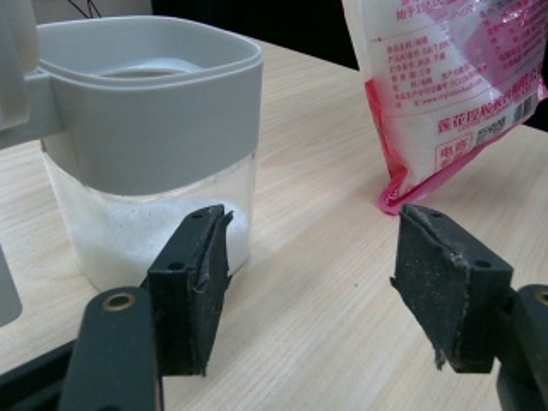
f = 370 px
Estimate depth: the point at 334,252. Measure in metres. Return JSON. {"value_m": 0.208}
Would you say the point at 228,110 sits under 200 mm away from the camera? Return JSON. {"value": true}
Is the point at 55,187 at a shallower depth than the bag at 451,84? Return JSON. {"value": true}
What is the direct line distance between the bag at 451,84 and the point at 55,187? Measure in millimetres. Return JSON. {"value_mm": 206}
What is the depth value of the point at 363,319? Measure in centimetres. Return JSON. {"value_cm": 17.3}
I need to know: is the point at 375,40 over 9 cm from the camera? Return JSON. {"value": true}
